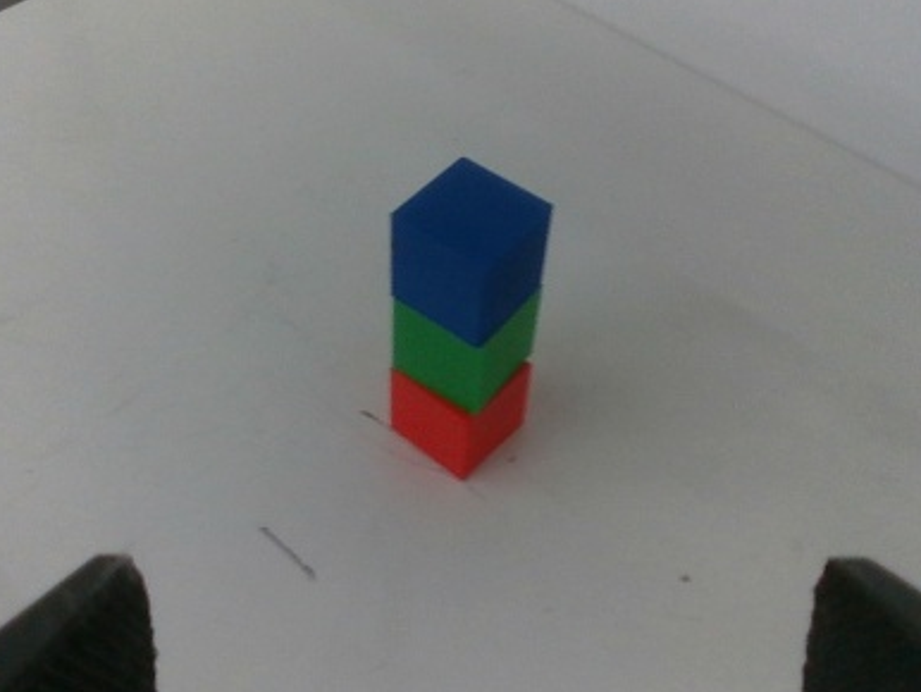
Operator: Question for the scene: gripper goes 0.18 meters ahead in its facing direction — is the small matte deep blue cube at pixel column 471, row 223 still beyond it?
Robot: yes
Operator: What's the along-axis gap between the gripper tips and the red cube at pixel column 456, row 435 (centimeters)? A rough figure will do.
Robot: about 38 centimeters
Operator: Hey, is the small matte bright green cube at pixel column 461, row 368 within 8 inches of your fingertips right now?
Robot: no
